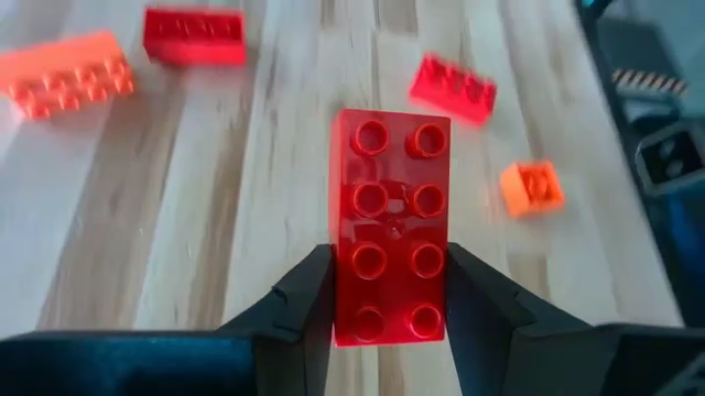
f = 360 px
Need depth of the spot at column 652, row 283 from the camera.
That's 251mm.
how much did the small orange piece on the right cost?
can't tell from a photo
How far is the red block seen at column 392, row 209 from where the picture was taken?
The depth is 96mm.
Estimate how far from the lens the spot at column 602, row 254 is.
It's about 252mm away.
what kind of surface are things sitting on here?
they're on a light wooden surface with streaky brown grain.
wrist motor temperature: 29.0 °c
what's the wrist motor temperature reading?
the wrist motor is at 29.0 °c.
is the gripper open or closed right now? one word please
closed
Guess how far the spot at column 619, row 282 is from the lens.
I'd say 246mm.
